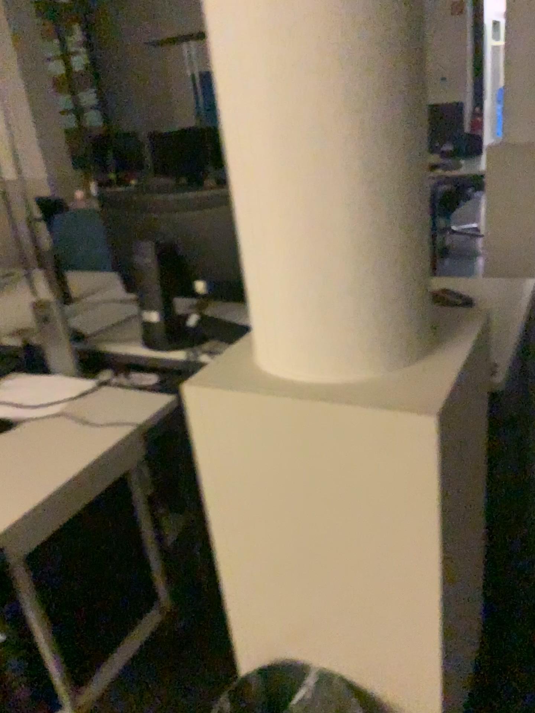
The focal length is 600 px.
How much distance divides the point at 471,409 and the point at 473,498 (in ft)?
0.91

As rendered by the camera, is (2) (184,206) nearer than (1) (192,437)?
No

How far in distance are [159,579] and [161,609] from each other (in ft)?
0.29

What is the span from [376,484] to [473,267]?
325 centimetres

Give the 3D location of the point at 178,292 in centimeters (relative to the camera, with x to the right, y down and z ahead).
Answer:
(-28, -18, 194)

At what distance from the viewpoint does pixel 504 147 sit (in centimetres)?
364

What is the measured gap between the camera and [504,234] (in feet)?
12.3

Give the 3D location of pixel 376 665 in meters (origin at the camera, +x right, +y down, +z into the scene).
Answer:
(0.22, 0.63, 1.19)

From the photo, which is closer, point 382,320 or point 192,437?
point 382,320

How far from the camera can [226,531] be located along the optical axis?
122 centimetres

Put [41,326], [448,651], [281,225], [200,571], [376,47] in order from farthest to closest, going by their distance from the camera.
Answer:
[41,326] > [200,571] > [448,651] > [281,225] > [376,47]

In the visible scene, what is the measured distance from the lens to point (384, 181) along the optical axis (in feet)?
3.04

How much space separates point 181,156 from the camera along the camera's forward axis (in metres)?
4.90

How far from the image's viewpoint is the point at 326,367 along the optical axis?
1.04 m

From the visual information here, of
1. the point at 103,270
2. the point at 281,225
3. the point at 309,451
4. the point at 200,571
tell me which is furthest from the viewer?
the point at 103,270

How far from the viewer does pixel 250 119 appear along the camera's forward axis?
2.98 ft

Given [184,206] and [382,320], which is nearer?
[382,320]

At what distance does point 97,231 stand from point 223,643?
6.34ft

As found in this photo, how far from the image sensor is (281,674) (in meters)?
1.29

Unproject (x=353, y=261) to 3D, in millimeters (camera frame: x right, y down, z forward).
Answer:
(140, -139, 960)

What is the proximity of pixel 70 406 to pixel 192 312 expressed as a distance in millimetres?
498

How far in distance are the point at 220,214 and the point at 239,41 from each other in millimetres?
857

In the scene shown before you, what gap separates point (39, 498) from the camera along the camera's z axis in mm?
1237
